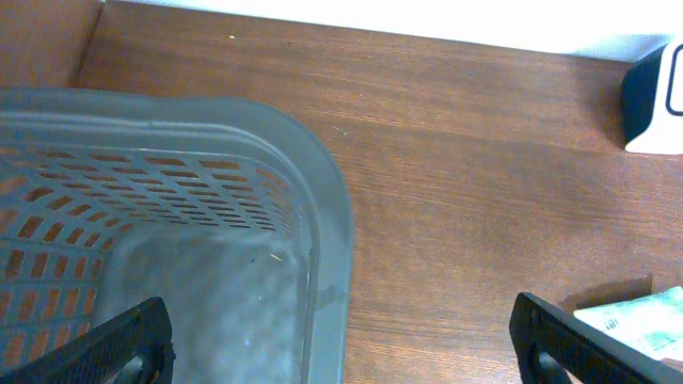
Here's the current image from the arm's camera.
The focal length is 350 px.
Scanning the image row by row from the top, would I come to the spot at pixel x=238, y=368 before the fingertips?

No.

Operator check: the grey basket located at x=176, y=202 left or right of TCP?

From what I can see, left.

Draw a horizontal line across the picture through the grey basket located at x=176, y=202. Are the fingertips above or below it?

In the picture, the fingertips are below the grey basket located at x=176, y=202.

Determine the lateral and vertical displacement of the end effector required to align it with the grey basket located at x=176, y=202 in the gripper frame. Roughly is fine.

It's 15 cm to the left and 8 cm down in the gripper's frame.

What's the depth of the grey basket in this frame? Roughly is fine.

The depth is 32 cm.

